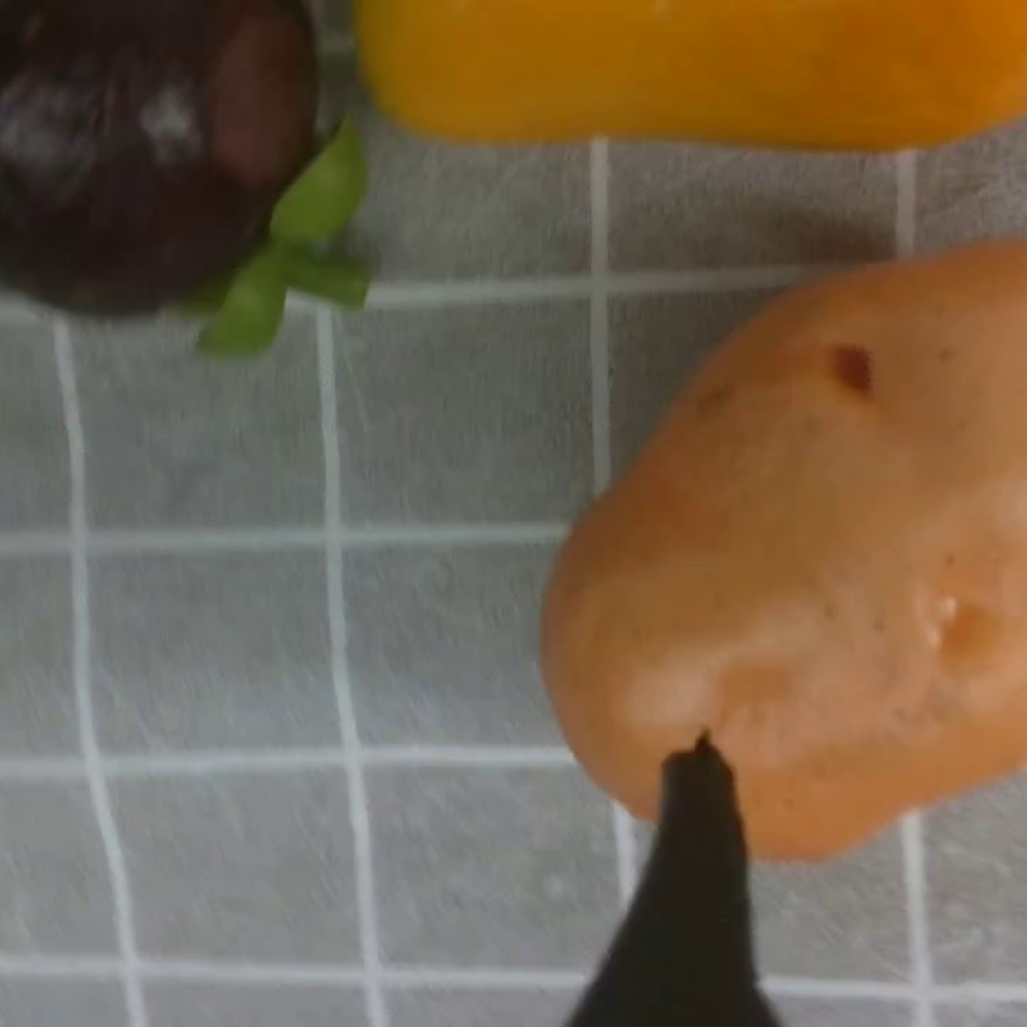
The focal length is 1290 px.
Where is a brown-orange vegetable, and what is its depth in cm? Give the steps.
Location: (877, 558)
Edge pixels: (754, 320), (972, 786)
Apparent size = √((972 - 754)² + (786 - 320)²) = 514 px
Physical size ≈ 6.6 cm
Distance = focal length × physical size / apparent size = 1290 × 6.6 / 514 = 16.6 cm
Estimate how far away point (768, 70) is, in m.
0.165
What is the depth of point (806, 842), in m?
0.166
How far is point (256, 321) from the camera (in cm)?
20.0
